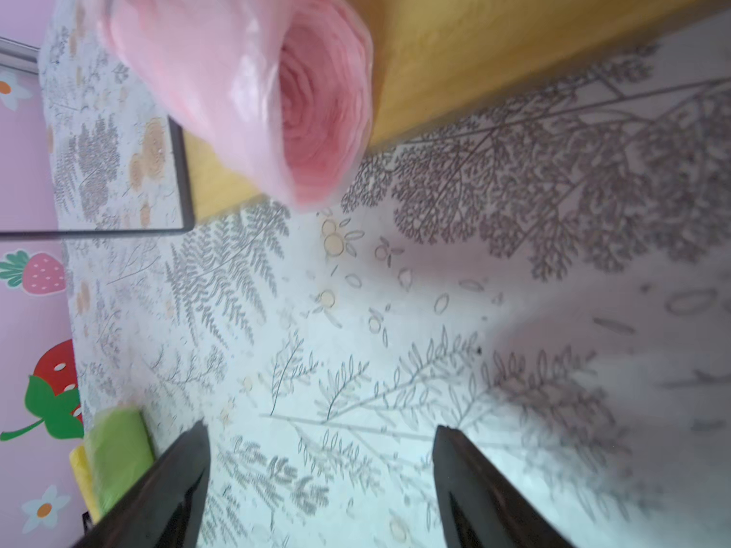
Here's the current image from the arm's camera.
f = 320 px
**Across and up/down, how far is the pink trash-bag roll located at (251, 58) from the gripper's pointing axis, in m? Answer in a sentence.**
Aligning the claw with the pink trash-bag roll located at (251, 58) in the gripper frame takes 0.017 meters left and 0.095 meters up.

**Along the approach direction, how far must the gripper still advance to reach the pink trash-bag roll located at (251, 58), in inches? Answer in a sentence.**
Measured along the approach axis, the fingertips are short of the pink trash-bag roll located at (251, 58) by 1.1 inches.

